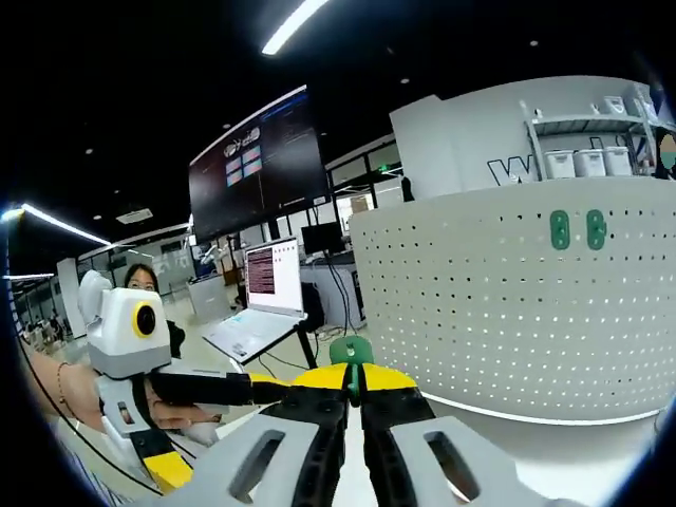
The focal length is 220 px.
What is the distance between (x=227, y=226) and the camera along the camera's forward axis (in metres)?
0.649

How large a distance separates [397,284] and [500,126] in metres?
2.693

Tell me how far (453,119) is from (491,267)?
2.805 meters

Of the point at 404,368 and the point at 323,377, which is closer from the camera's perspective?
the point at 323,377

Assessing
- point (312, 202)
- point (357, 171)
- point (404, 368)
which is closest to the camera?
point (404, 368)

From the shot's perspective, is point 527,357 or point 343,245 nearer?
point 527,357

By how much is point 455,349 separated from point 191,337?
3738 mm

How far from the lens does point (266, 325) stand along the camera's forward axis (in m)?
0.643

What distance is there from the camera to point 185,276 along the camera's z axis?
4344mm

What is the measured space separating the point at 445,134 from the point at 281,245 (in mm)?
2586

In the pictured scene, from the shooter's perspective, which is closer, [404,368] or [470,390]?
[470,390]

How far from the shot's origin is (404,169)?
9.072ft

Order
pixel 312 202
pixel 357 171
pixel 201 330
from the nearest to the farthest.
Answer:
pixel 312 202, pixel 201 330, pixel 357 171

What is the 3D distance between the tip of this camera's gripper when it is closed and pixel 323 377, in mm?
48

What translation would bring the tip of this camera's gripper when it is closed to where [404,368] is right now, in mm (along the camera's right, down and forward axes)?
(94, 162, 275)

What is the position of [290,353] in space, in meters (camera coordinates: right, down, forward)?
(-0.626, 0.972, 2.115)

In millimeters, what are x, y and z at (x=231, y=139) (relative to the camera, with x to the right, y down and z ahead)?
(-392, -392, 580)

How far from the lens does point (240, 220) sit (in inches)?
24.51

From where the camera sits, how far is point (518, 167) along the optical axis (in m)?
1.837

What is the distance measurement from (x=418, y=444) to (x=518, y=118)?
2.956 meters

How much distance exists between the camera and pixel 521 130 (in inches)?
64.92

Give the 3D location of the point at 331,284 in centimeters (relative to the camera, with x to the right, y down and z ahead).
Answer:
(-23.6, 29.2, 257.6)

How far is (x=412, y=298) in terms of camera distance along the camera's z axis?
1.156ft

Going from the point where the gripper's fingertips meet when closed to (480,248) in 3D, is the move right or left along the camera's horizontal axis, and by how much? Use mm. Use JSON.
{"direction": "right", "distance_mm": 153}

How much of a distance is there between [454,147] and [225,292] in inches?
173.47

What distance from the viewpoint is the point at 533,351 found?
21.1 cm

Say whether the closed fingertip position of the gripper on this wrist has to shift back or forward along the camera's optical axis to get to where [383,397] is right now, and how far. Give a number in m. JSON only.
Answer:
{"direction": "back", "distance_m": 0.056}
